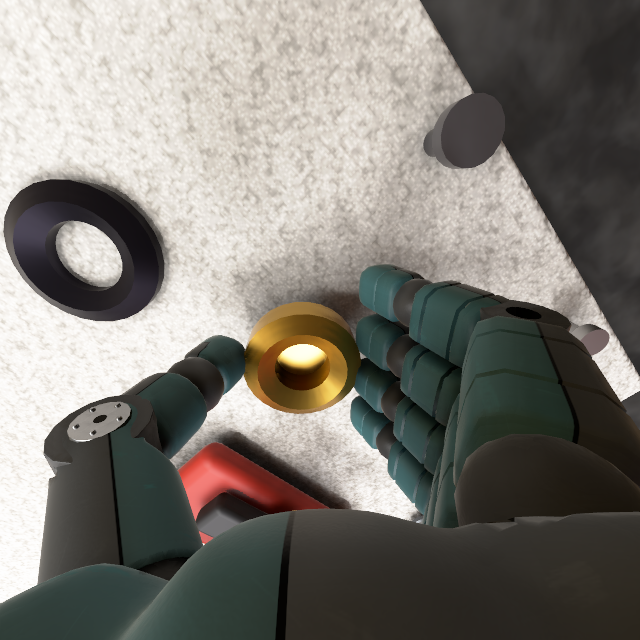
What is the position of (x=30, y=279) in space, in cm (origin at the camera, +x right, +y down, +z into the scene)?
(-16.8, -2.4, 17.0)

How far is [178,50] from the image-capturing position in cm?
14.1

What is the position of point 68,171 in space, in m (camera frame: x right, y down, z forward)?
(-0.138, -0.081, 0.161)

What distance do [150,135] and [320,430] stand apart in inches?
9.23

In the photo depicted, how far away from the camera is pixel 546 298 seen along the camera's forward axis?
208 mm

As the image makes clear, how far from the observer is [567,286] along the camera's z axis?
0.205 meters

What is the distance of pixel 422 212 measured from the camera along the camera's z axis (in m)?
0.179

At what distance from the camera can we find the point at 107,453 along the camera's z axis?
0.291 feet

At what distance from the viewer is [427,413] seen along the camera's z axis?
0.433 feet

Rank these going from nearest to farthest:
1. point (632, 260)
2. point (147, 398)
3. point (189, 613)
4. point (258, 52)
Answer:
point (189, 613), point (147, 398), point (258, 52), point (632, 260)

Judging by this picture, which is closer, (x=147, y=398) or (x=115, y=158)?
(x=147, y=398)

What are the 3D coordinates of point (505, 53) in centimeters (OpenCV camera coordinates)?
(10.1, -14.4, 15.9)

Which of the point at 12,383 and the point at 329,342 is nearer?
the point at 329,342

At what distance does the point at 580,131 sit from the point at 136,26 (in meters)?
0.247

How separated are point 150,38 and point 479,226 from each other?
20.1 cm

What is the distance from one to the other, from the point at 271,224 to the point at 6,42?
144mm

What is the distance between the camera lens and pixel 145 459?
0.296ft

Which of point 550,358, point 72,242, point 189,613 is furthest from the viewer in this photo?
point 72,242

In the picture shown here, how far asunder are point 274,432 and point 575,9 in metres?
0.325

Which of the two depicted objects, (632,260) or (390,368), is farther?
(632,260)

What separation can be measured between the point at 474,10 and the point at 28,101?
0.231 metres

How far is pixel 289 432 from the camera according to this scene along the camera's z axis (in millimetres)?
252

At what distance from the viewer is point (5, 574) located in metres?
0.323
